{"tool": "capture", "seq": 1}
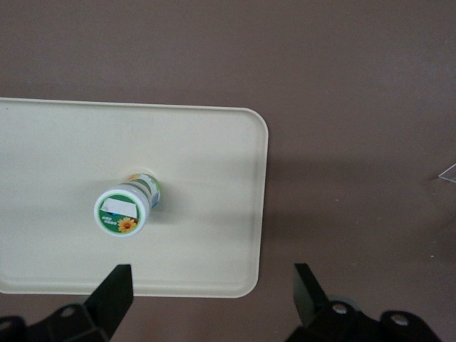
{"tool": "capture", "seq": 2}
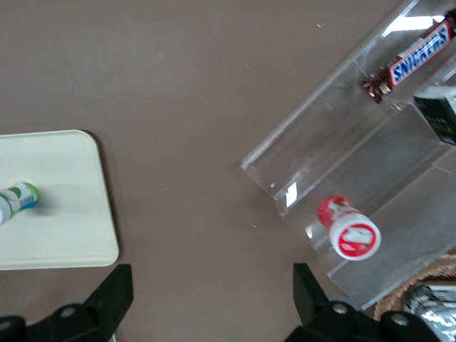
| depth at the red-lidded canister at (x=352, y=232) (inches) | 12.5 |
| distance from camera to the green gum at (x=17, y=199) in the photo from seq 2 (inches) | 18.4 |
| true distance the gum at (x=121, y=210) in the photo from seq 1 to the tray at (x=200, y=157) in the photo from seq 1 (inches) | 4.8 |
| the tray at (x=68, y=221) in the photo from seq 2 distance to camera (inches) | 20.5 |
